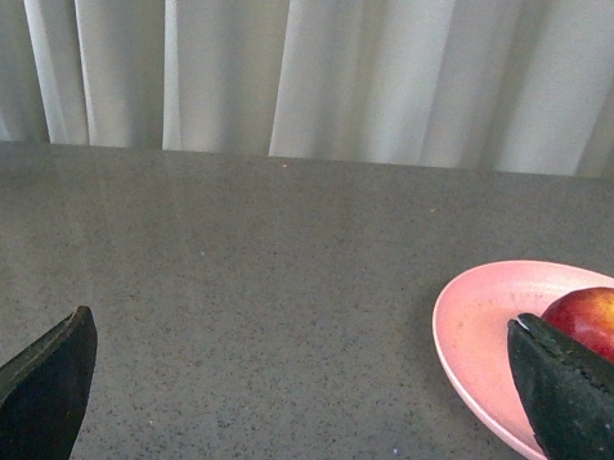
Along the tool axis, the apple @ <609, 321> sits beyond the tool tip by 0.19 meters.
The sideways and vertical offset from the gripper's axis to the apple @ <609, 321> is 0.23 meters to the right and 0.16 meters down.
